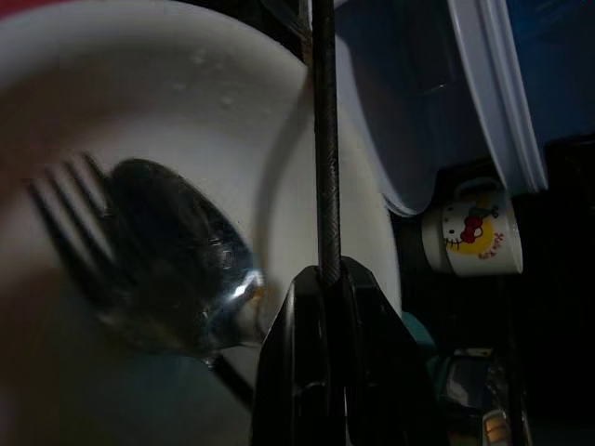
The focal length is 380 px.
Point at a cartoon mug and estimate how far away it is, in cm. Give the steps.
Location: (469, 236)
Endpoints: (422, 231), (516, 224)
Size in pixels = sqrt((516 - 422)^2 + (231 - 224)^2) = 94 px
Physical size: about 8.6 cm
Depth = focal length * physical size / size in pixels = 380 * 8.6 / 94 = 34.8 cm
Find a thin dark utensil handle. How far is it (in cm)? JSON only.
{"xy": [323, 70], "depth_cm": 10.3}
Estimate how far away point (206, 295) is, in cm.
12.0
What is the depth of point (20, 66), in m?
0.086
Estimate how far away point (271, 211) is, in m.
0.152
